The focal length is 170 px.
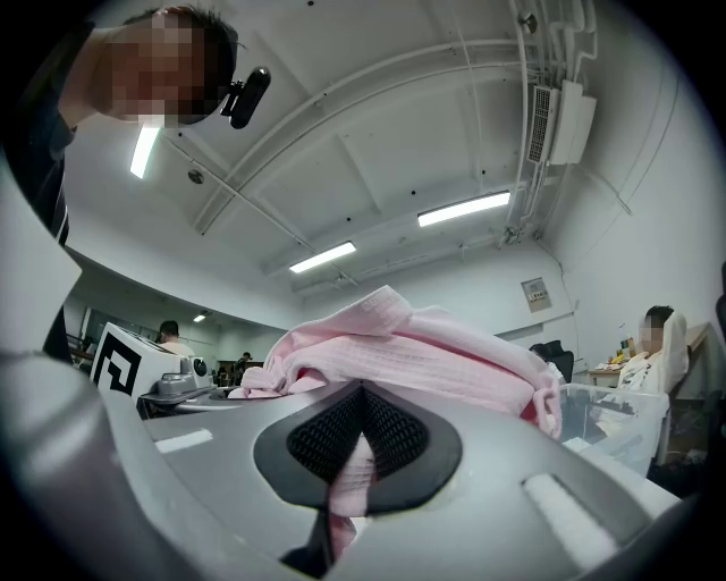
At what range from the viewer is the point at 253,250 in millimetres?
2996

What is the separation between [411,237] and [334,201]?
4.773 feet

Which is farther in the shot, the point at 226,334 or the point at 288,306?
the point at 226,334

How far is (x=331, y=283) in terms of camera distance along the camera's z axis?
11.698 feet

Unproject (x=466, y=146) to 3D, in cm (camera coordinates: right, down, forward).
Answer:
(124.9, -178.3, 152.9)

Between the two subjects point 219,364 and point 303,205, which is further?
point 219,364

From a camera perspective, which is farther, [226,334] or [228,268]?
[226,334]

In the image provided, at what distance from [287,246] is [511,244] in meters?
4.208

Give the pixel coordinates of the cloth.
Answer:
(442,359)

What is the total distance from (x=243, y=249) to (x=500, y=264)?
190.60 inches

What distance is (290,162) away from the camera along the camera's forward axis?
1.609 meters

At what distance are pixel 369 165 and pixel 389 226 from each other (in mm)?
900

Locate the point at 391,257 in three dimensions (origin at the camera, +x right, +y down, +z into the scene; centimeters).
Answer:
(50.7, -66.2, 312.5)

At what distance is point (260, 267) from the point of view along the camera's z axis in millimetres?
3348

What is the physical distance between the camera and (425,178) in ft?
6.522

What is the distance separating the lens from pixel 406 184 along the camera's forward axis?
2.073 metres

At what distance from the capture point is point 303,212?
2406 millimetres

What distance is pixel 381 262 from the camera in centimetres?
319.2
